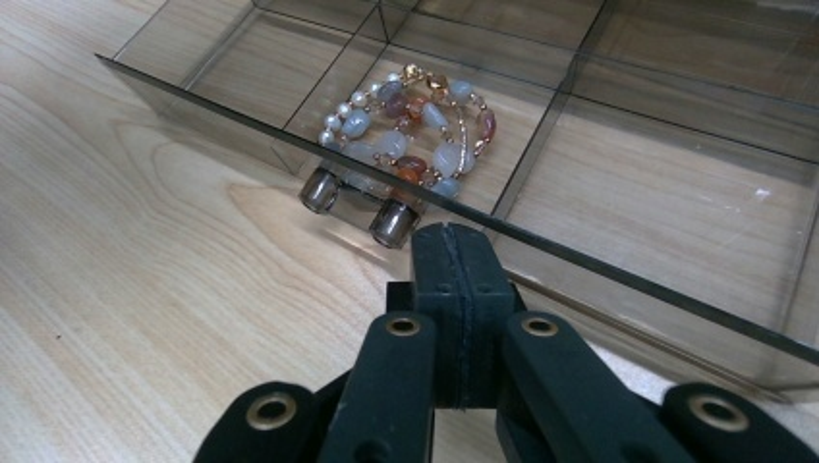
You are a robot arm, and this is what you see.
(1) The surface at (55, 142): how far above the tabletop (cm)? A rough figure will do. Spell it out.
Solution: zero centimetres
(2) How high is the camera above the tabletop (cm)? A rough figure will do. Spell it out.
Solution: twelve centimetres
